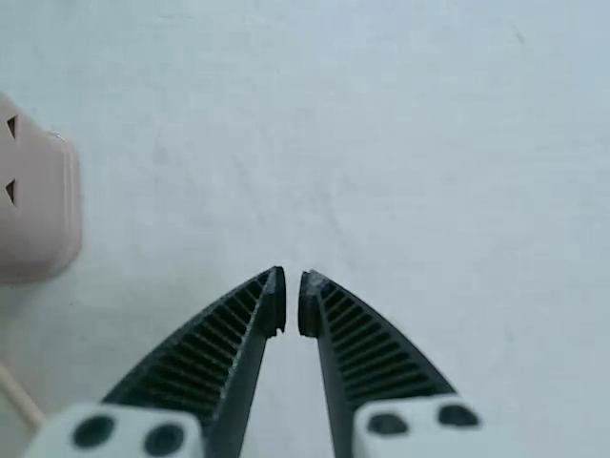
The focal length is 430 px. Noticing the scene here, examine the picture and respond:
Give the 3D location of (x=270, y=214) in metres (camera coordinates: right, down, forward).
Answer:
(-0.014, -0.004, 0.206)

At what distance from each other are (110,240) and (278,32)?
0.137 m

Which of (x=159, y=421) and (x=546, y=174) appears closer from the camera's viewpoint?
(x=159, y=421)

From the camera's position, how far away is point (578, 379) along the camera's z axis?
7.36 inches

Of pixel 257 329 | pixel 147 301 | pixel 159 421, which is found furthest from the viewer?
pixel 147 301

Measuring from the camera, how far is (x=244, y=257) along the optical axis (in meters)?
0.200

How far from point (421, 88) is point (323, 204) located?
3.19 inches

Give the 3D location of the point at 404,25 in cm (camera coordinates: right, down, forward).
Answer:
(5.6, -10.6, 23.4)

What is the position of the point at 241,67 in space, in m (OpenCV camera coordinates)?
(-0.030, -0.081, 0.227)

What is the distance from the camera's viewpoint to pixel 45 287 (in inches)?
7.74

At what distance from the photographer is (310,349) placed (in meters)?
0.190

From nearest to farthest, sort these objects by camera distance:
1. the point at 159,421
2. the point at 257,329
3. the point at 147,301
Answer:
the point at 159,421
the point at 257,329
the point at 147,301

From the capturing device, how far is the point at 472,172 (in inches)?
8.34

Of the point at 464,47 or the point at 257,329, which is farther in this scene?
the point at 464,47

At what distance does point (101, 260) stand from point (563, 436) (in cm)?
21.5

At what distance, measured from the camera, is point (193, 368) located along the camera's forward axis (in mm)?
92

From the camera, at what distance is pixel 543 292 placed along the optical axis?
0.197 meters

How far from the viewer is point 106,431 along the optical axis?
7.3cm

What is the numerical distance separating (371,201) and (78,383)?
0.153 metres

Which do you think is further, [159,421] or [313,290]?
[313,290]

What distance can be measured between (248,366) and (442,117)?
168mm

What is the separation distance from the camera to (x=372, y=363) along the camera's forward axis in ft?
0.310

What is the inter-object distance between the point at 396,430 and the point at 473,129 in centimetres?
17.9
